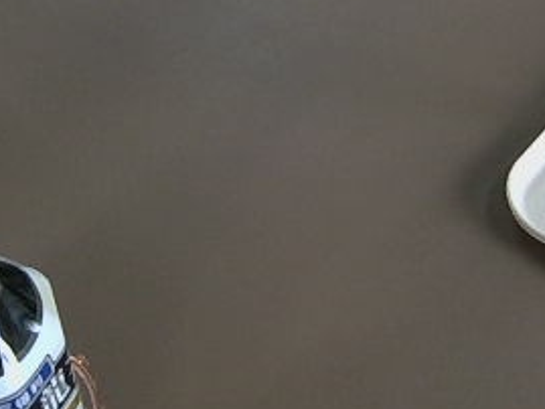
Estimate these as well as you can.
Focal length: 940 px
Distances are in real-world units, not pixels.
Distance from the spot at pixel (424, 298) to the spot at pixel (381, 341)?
Around 1.2 in.
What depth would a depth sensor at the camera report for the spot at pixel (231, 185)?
Around 21.2 in.
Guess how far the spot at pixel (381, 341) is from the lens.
Around 18.4 in.
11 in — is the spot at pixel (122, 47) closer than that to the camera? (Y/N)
N.
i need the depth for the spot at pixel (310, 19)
Around 24.0 in.
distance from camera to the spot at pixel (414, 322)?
Around 18.5 in.
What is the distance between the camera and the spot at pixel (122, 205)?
Around 21.4 in.
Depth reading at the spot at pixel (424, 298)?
Around 18.8 in.
